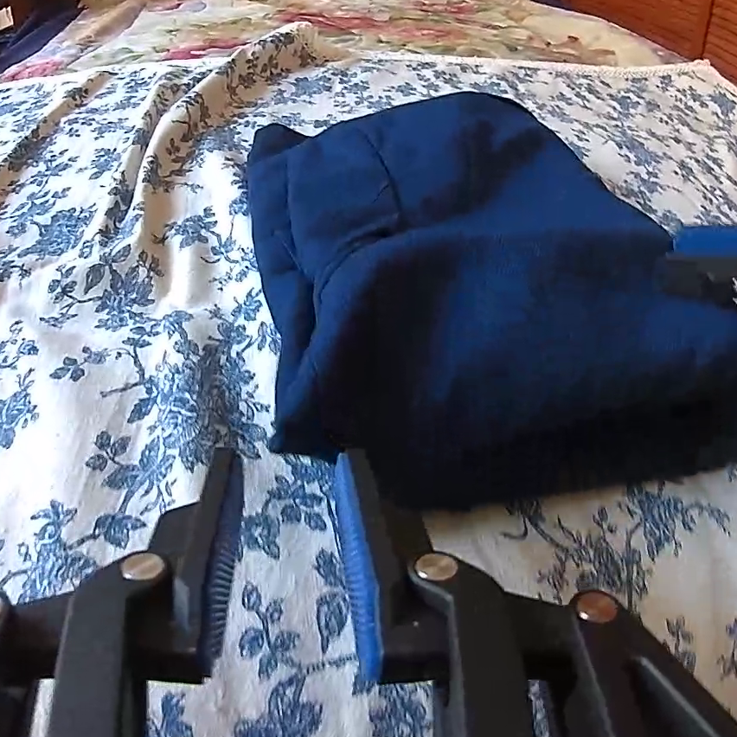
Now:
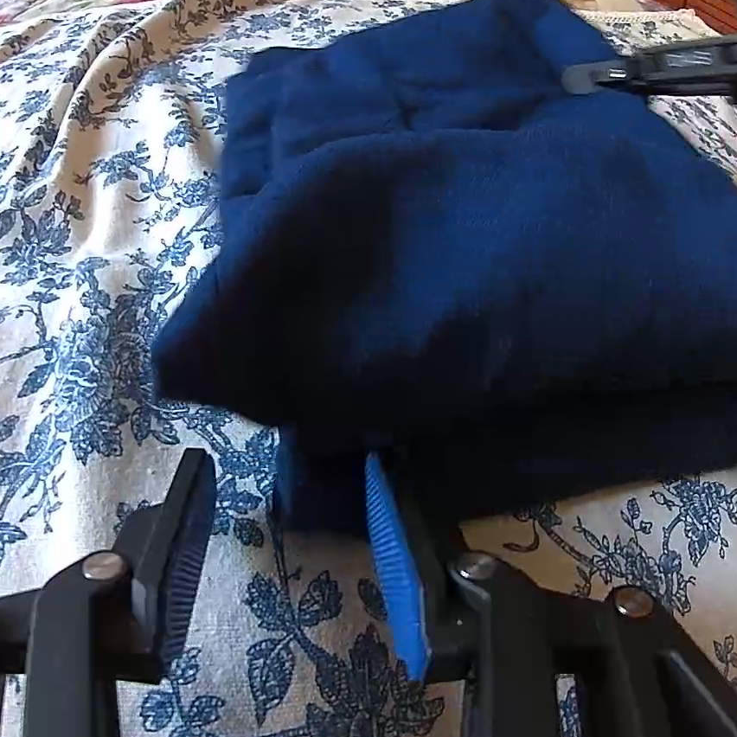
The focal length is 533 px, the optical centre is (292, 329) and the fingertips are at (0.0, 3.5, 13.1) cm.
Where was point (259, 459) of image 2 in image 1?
[322, 471]
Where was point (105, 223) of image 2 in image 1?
[184, 281]
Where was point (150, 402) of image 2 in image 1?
[237, 428]
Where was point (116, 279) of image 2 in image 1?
[201, 331]
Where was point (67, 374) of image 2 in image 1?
[169, 405]
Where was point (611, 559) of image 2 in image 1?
[583, 550]
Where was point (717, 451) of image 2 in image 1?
[677, 468]
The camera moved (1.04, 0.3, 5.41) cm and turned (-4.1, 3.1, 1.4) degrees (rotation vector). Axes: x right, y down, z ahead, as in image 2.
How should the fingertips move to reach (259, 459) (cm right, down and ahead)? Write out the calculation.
In image 1: (322, 471)
Lens distortion: small
Without the rotation = (322, 471) rotated by (4.1, -3.1, -1.4) degrees = (296, 430)
Disparity in x = 296 - 259 = 37 px
Pixels from centre = 296 - 292 = 4 px
Depth = (focal length · move right - pixels from centre · move ahead) / disparity = (533 · 1.04 - 4 · 5.41) / 37 = (554.32 - 21.64) / 37 = 532.68 / 37 = 14.4 cm
Right of the camera = (x - centre x) · depth / focal length = (259 - 292) · 14.4 / 533 = -0.9 cm
Down from the camera = (y - centre y) · depth / focal length = (459 - 329) · 14.4 / 533 = 3.5 cm
From the fingertips = (right, down, depth) - fingertips = (-0.9, 3.5, 14.4) - (0.0, 3.5, 13.1) = (-0.9, 0.0, 1.3) cm
Between the fingers? maybe
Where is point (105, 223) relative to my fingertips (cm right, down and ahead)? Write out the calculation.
In image 1: (184, 281)
Lens distortion: too large to triangulate
Estimated depth ≈ 23.8 cm
Right of the camera ≈ -8.8 cm
Down from the camera ≈ -5.0 cm
From the fingertips = (right, down, depth) - fingertips = (-8.8, -5.0, 23.8) - (0.0, 3.5, 13.1) = (-8.8, -8.5, 10.7) cm
Between the fingers? no
